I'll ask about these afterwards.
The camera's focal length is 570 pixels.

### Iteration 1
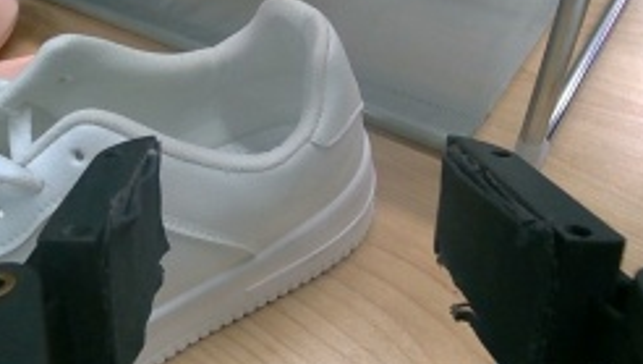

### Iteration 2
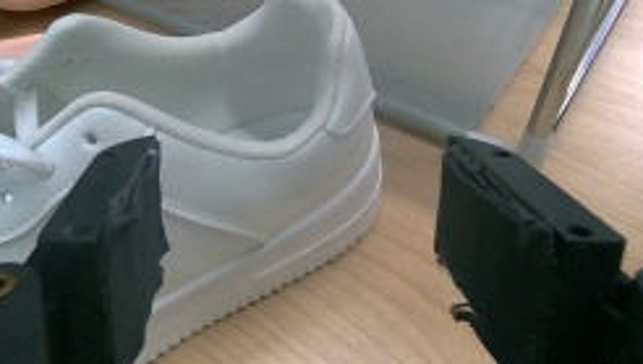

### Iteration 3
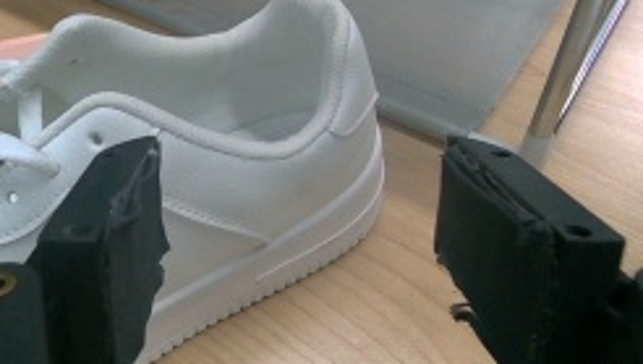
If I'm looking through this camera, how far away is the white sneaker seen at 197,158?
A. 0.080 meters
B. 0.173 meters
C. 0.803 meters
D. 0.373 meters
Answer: B
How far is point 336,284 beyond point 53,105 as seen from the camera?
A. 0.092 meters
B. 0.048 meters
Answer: B
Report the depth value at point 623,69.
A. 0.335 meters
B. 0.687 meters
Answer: A
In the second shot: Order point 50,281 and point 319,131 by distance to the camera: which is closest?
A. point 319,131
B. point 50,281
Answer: B
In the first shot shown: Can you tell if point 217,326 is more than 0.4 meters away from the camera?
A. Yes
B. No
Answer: B
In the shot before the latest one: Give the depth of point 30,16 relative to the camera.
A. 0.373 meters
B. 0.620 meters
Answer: A
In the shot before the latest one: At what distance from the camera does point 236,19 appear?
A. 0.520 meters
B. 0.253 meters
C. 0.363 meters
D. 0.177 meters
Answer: C
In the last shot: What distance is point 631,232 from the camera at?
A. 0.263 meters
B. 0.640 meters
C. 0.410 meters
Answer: A
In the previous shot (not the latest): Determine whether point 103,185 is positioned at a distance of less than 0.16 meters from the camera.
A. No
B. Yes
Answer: B
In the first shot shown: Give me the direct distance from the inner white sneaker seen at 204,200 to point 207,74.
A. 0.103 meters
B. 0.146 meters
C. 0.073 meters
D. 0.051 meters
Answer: C
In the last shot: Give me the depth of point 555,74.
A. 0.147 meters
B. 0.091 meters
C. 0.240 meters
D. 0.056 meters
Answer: C
